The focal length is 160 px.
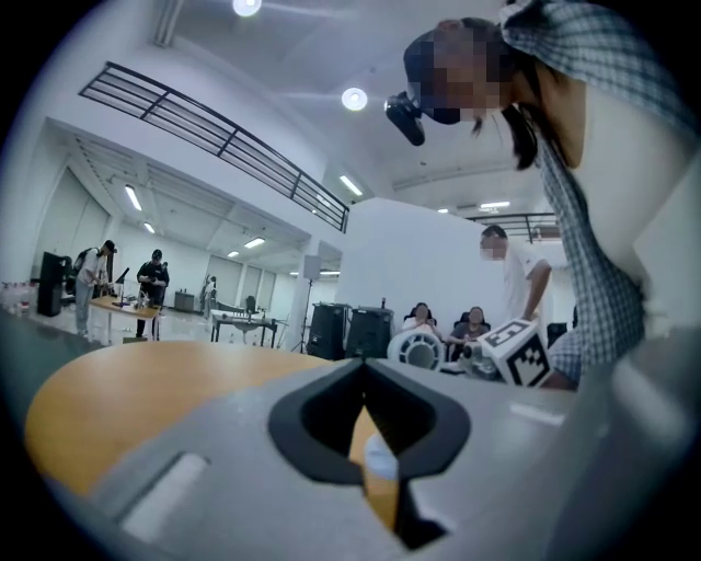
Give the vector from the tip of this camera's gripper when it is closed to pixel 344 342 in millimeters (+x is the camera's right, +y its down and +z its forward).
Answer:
(-160, 941, 2367)

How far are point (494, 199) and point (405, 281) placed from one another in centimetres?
503.6

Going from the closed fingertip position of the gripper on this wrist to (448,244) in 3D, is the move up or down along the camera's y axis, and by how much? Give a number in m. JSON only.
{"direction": "up", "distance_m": 0.576}

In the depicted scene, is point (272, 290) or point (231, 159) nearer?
point (231, 159)

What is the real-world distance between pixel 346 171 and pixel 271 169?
87.15 inches

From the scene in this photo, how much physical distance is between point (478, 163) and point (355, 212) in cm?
374.8

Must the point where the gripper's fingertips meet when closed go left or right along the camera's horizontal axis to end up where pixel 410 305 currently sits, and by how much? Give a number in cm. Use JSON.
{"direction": "right", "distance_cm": 83.6}

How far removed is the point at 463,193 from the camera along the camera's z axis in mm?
4450

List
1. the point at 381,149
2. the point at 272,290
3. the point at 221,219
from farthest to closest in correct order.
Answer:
the point at 272,290 > the point at 381,149 > the point at 221,219

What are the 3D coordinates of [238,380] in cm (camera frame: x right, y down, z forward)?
(-36.5, 32.2, 40.8)

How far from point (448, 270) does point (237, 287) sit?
574.3cm

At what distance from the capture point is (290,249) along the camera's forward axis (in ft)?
12.260

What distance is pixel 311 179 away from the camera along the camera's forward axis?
2.859m

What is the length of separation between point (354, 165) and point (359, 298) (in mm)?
3265

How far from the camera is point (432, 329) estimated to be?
1806mm

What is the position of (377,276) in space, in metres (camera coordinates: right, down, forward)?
(0.396, -0.037, 2.804)

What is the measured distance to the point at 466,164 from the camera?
11.492 feet

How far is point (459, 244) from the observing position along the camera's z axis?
2226 mm

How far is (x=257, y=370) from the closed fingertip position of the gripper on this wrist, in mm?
612

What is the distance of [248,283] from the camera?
15.762 feet

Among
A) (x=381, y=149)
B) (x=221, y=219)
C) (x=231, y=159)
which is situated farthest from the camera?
(x=381, y=149)

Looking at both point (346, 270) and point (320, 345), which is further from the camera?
point (346, 270)

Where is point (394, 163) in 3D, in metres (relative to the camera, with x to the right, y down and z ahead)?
(1.161, -3.295, 4.102)

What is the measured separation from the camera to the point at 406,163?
13.209 feet

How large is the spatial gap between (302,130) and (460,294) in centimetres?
421.6

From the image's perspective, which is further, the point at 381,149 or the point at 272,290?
the point at 272,290

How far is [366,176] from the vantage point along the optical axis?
4066mm
